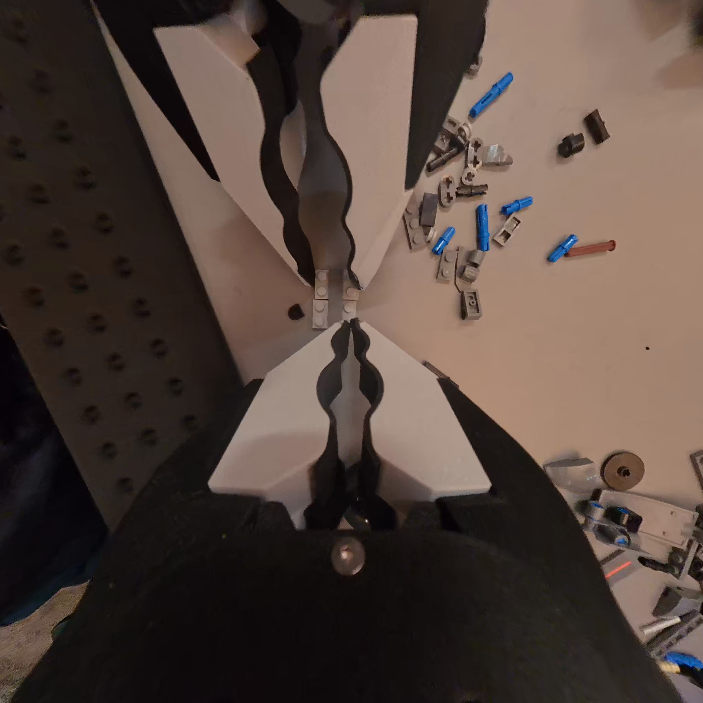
3D dist the surface at column 546, row 264 to the surface at column 530, row 466 ... 13.8 centimetres
further back: the surface at column 470, row 666 or the surface at column 546, row 264 ... The surface at column 546, row 264
nearer the camera, the surface at column 28, row 186 or the surface at column 530, row 466 ... The surface at column 530, row 466
the surface at column 436, row 345 depth value ... 17.1 centimetres
the surface at column 650, row 133 z distance from camera ... 15.4 centimetres
